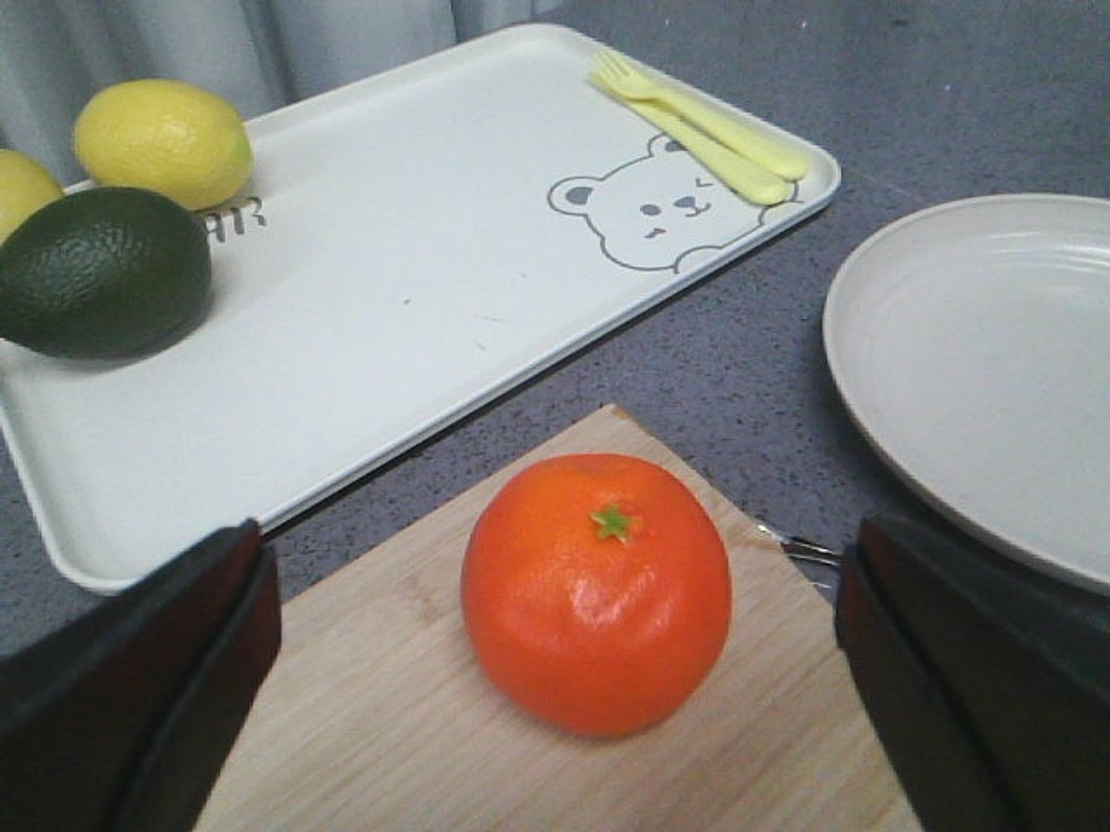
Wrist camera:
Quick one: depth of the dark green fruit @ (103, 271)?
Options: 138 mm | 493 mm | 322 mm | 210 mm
322 mm
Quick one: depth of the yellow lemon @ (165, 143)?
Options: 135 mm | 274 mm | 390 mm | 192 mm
390 mm
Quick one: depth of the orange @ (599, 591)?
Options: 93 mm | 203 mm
203 mm
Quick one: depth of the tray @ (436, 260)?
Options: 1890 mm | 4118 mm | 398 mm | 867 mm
398 mm
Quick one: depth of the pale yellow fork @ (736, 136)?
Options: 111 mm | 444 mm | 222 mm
444 mm
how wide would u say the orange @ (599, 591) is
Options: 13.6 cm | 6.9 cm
6.9 cm
